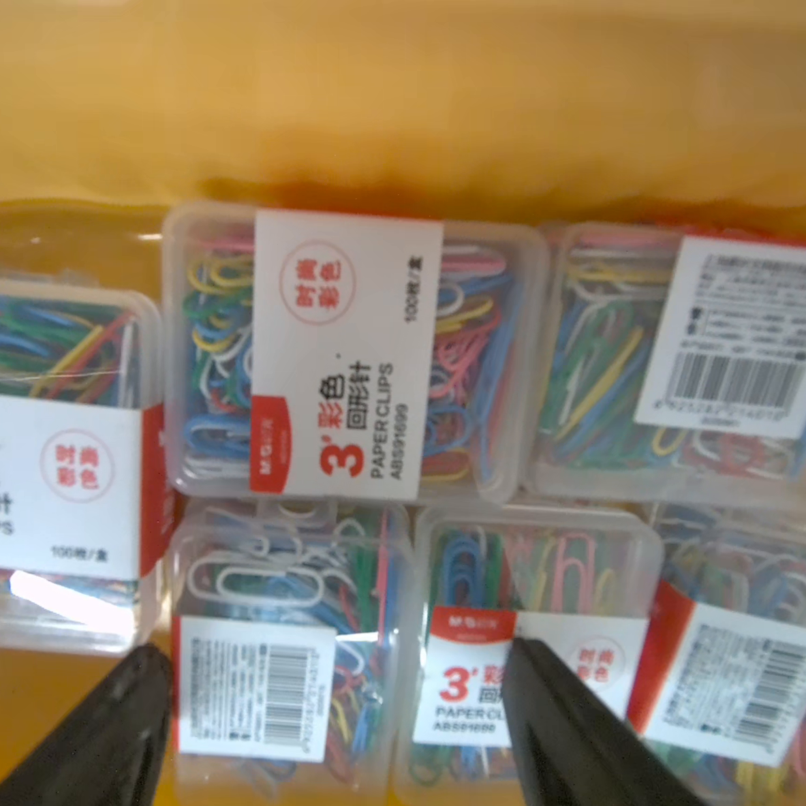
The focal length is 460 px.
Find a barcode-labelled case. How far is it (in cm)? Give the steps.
Position in the image: (252, 694)
Endpoints: (175, 657), (398, 657)
Size in pixels = 398 - 175 = 223 px
True size ≈ 4.6 cm
Distance = focal length · true size / size in pixels = 460 · 4.6 / 223 = 9.5 cm
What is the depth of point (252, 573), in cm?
9.1
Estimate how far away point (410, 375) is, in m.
0.083
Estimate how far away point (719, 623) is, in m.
0.095
